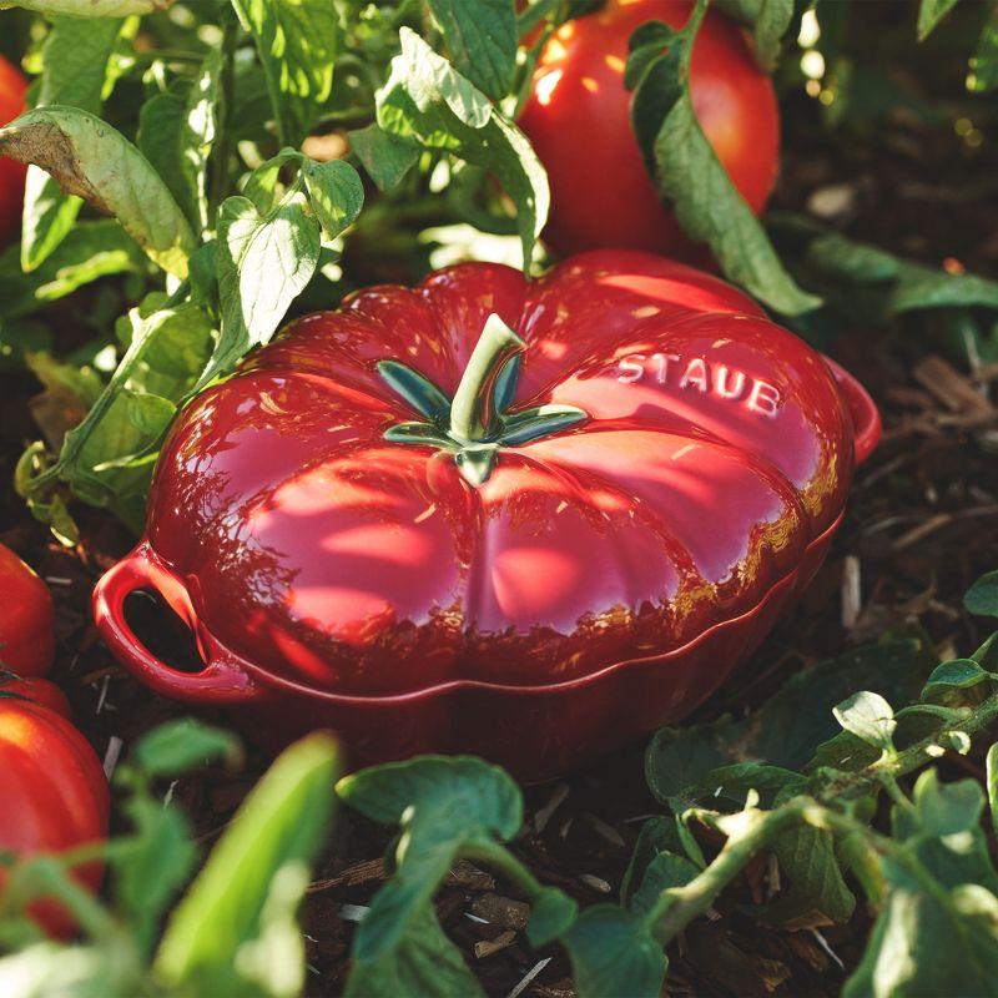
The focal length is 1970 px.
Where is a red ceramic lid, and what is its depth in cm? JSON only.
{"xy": [543, 510], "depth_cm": 45.8}
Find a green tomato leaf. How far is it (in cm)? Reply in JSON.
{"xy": [780, 722], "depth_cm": 52.3}
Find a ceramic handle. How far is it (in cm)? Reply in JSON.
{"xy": [140, 656], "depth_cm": 46.1}
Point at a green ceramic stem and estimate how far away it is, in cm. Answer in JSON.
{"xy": [483, 382], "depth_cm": 47.1}
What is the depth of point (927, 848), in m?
0.409
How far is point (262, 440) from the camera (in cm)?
46.9
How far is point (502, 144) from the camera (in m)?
0.524
